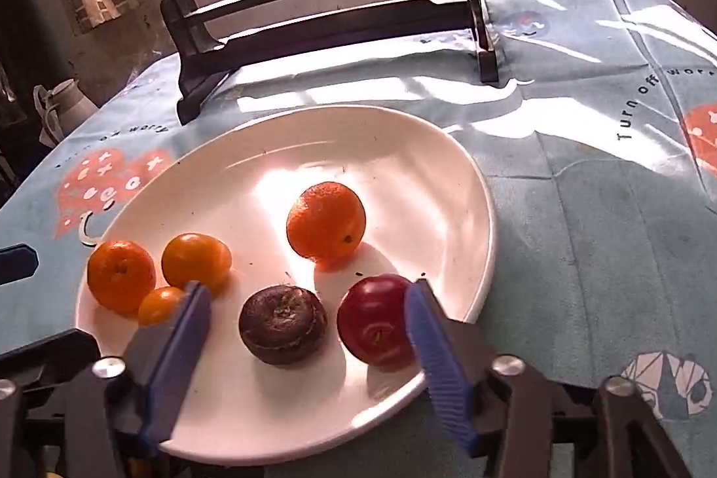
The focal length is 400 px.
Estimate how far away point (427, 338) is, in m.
0.094
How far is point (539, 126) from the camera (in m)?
0.254
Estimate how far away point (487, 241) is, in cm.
16.7
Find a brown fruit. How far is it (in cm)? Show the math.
Pixel: (282, 325)
Edges: (241, 339), (325, 311)
Size in pixels = √((325 − 241)² + (339 − 311)²) = 89 px
Actual size ≈ 4.1 cm
Depth = focal length × actual size ÷ size in pixels = 400 × 4.1 ÷ 89 = 18.4 cm
